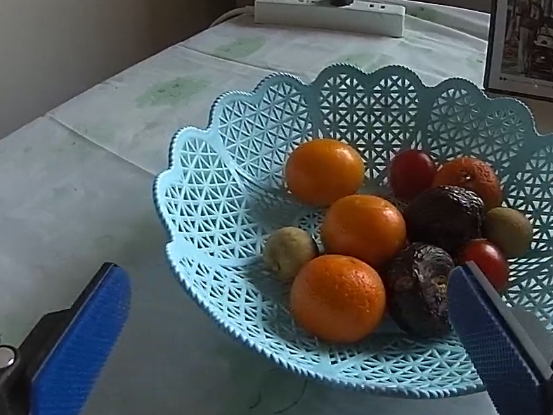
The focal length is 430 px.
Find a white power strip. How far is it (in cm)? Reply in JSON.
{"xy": [329, 10], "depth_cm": 50.0}
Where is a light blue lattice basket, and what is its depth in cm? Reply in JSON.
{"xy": [218, 197], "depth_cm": 21.8}
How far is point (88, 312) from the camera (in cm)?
8.6
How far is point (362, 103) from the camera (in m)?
0.28
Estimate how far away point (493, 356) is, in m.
0.07
